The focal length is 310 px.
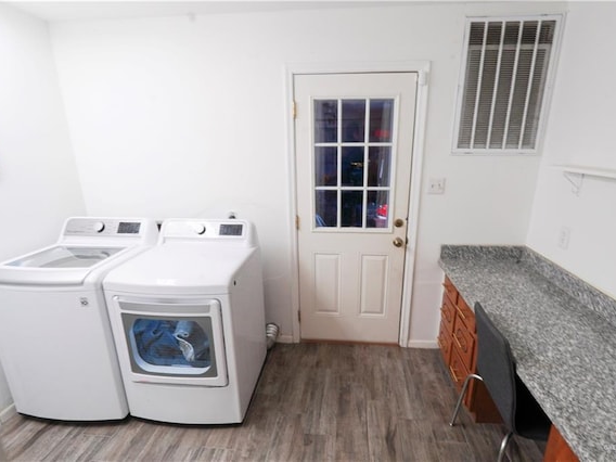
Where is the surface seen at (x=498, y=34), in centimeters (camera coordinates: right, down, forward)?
(116, -120, 187)

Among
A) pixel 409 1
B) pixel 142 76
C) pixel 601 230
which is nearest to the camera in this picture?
pixel 601 230

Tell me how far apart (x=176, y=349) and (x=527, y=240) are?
2.38 metres

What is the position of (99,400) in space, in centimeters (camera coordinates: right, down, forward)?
(-118, 96, 182)

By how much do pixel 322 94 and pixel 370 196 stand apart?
0.76m

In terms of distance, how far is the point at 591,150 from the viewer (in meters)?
1.59

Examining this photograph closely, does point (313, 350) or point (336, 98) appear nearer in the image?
point (336, 98)

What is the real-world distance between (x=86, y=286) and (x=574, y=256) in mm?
2594

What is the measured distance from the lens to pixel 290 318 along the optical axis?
8.37ft

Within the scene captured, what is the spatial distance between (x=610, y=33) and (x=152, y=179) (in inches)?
113

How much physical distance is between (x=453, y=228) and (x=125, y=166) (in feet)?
8.04

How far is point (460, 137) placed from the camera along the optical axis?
80.4 inches

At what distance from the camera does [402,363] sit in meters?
2.31

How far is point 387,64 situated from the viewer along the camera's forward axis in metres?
1.98

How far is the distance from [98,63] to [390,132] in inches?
80.9

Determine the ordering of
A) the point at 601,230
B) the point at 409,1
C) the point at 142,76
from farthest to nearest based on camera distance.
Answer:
the point at 142,76, the point at 409,1, the point at 601,230

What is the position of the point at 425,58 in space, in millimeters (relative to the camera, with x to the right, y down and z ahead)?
(741, -1086, 1946)

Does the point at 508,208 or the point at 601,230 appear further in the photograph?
the point at 508,208

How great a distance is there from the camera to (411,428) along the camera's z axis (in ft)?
5.84

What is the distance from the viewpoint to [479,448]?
5.39 feet

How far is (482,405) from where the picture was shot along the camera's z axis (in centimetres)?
171

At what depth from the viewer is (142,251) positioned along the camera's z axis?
204 centimetres

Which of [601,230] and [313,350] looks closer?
[601,230]
